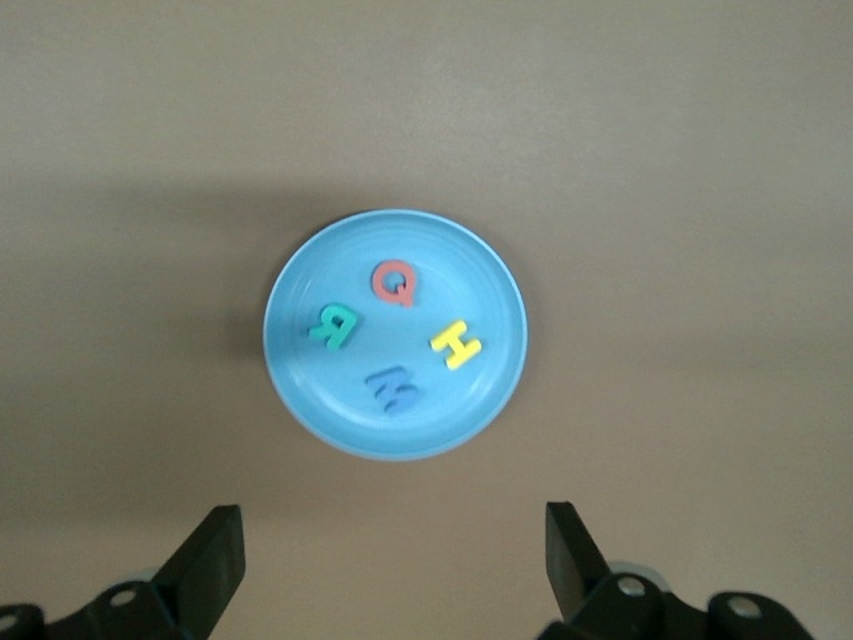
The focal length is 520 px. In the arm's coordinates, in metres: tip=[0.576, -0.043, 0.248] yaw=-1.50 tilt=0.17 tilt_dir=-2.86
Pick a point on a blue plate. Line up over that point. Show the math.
Blue plate: pixel (395, 323)
Spot straight below the gripper: (400, 308)
Offset right in the picture ≈ -0.004 m
Offset up in the picture ≈ -0.012 m
Picture right, in the arm's axes = (cos(yaw), sin(yaw)) = (cos(-1.50), sin(-1.50)) = (0.071, -0.997)
Picture up, in the arm's axes = (-sin(yaw), cos(yaw)) = (0.997, 0.071)
Move = offset right × picture right + offset up × picture up = -0.004 × (0.071, -0.997) + (-0.012) × (0.997, 0.071) = (-0.012, 0.003) m
Target = tip + move = (0.576, -0.043) + (-0.012, 0.003) = (0.564, -0.040) m
Distance to move = √((-0.012)² + 0.003²) = 0.012 m
Lined up before the move (within 0.02 m)? 0.012 < 0.02, so yes
